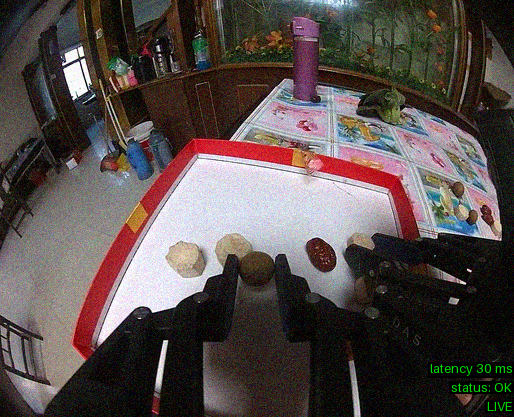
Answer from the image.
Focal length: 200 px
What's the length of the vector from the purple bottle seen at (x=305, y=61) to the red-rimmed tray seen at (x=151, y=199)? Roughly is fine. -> 0.42m
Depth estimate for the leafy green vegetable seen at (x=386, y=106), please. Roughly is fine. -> 0.31m
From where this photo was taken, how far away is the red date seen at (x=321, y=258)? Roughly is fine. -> 0.14m
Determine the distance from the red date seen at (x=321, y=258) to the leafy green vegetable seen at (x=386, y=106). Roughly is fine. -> 0.39m
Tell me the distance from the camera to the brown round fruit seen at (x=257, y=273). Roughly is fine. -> 0.12m
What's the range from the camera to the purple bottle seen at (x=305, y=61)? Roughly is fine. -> 0.34m
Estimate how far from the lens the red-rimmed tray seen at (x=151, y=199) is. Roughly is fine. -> 0.17m
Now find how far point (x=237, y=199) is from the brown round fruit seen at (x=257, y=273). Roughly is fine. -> 0.09m
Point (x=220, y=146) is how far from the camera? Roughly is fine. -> 0.22m
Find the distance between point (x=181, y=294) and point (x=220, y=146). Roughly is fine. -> 0.17m
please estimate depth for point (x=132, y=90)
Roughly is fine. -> 1.31m
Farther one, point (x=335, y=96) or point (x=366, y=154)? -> Point (x=335, y=96)
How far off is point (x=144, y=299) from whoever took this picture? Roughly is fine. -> 0.13m
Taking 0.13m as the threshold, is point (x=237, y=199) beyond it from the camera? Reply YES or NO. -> YES
